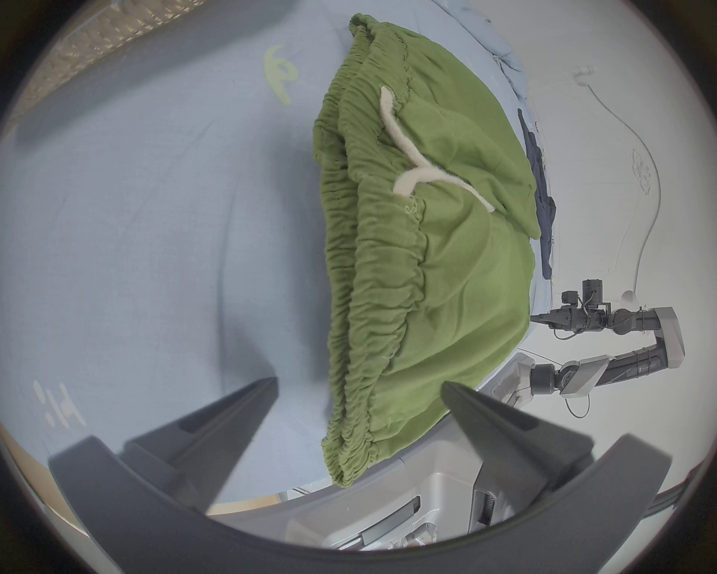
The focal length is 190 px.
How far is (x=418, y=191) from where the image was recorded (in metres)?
0.081

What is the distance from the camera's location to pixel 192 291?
2.72 inches

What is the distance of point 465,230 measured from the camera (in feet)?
0.293

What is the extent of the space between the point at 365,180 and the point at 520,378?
566mm

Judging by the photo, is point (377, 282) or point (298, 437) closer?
point (377, 282)

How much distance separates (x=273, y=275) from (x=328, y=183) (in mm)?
51

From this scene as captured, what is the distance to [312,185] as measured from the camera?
95mm

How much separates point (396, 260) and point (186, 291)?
0.303ft

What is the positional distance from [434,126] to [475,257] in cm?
7.8

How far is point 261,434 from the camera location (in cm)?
9.0

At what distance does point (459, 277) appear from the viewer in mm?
90

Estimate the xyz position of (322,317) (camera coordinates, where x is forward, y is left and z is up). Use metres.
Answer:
(0.106, 0.022, -0.017)

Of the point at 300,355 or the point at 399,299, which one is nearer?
the point at 399,299

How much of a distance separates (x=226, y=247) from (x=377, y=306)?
0.073 metres

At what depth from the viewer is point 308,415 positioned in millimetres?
105

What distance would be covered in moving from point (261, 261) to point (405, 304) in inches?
2.73

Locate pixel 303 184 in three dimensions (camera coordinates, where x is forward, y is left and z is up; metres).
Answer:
(0.093, 0.031, 0.054)

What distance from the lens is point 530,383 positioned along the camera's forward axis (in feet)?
1.170

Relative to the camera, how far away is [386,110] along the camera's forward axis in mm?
73

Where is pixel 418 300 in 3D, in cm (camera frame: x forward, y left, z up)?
(8.2, -2.4, -0.6)

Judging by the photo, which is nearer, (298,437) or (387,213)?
(387,213)
